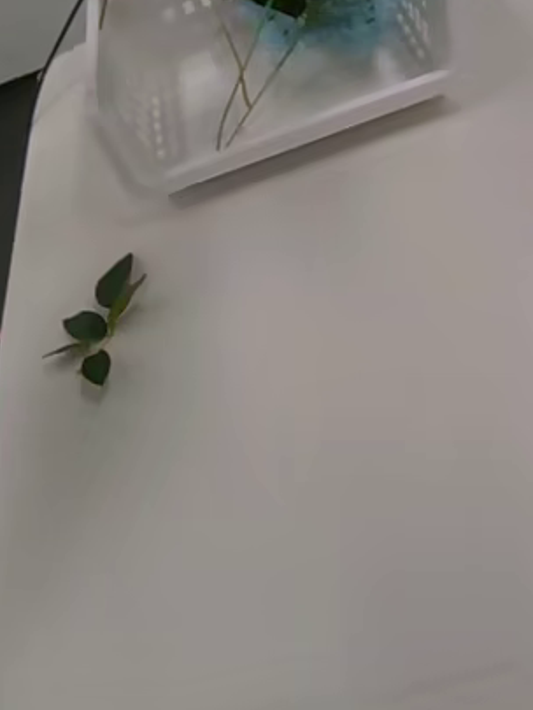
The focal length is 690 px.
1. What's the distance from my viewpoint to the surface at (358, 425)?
521mm
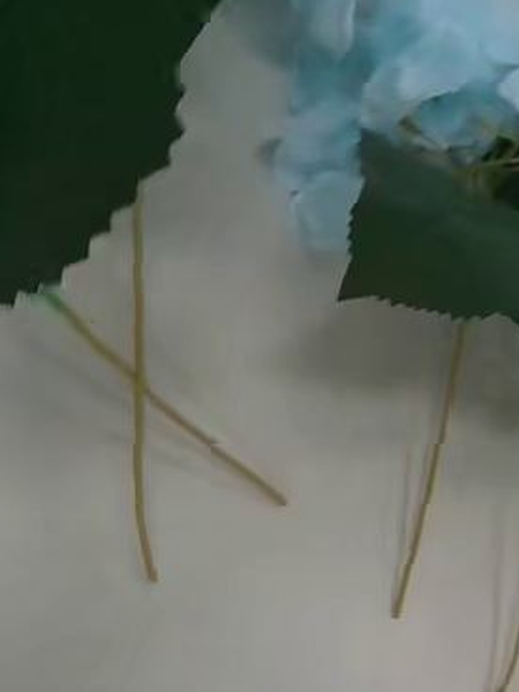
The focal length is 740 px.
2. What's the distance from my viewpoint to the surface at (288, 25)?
282mm
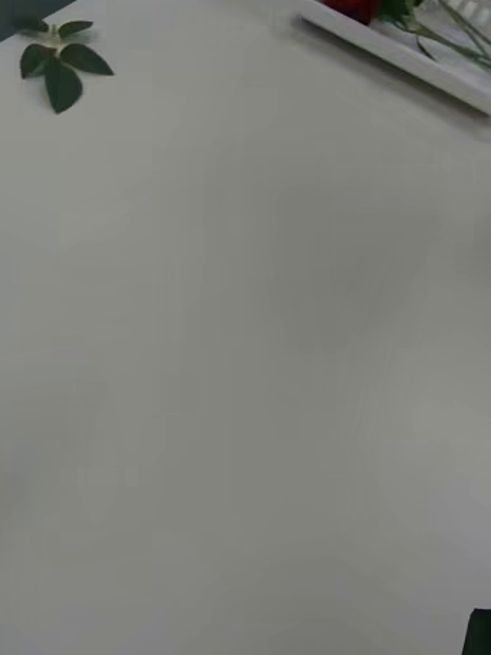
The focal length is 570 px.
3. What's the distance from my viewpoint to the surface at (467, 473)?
440mm
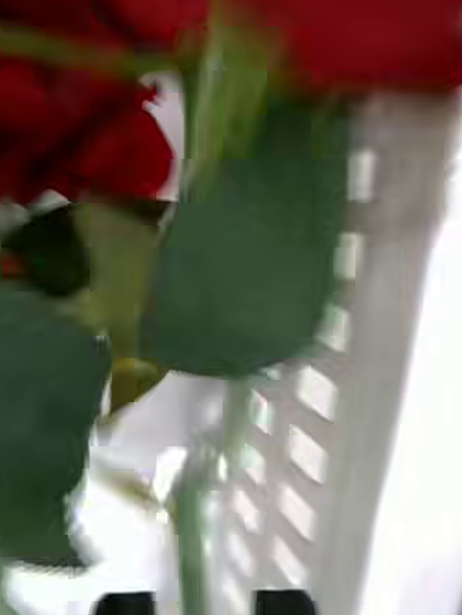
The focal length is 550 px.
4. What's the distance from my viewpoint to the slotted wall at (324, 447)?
201mm
